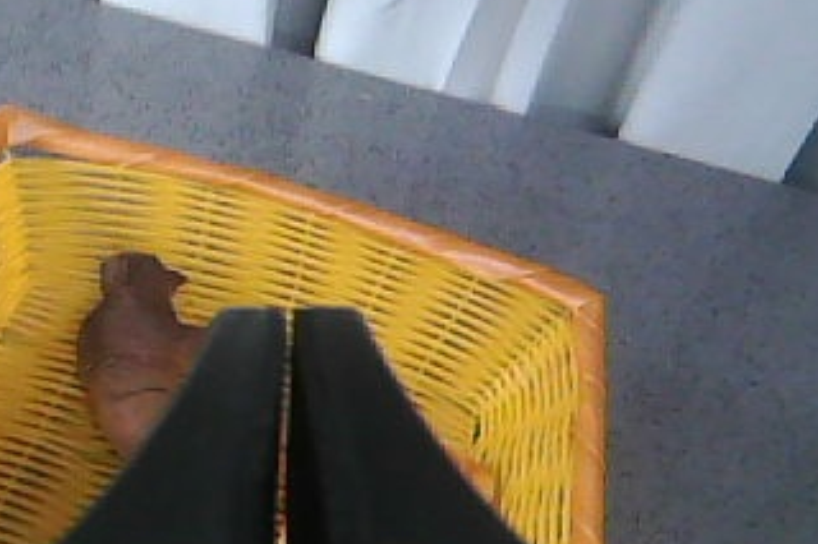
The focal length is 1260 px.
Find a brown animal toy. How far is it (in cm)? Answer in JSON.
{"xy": [136, 351], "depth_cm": 51.9}
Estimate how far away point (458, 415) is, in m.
0.559
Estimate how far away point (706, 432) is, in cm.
59.1
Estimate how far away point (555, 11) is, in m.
0.692
